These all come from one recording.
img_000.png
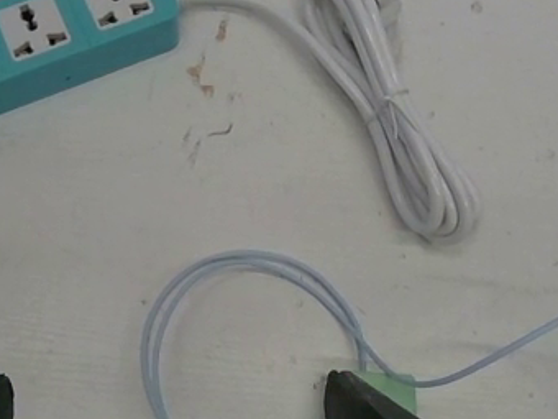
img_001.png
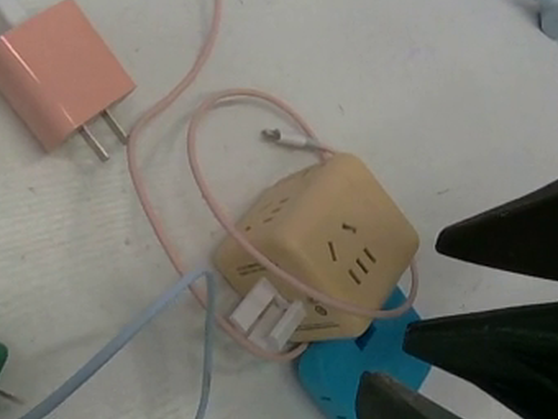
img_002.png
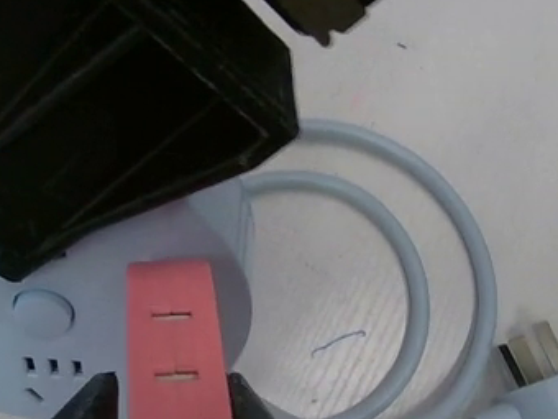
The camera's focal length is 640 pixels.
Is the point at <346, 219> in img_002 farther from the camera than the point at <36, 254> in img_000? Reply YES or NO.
NO
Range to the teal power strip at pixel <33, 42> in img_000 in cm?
34.6 centimeters
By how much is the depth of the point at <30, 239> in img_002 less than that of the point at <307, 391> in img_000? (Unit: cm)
21.7 centimeters
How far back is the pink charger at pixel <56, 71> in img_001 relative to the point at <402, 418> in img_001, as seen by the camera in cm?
11.8 centimeters
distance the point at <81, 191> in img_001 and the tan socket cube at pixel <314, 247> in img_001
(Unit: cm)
9.7 centimeters
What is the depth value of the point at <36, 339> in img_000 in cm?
32.2 centimeters
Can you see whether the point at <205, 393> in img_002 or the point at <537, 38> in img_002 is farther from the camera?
the point at <537, 38> in img_002
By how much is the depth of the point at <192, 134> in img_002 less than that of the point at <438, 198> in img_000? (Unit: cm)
24.8 centimeters
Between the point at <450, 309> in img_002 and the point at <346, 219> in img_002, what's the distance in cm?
5.6 centimeters
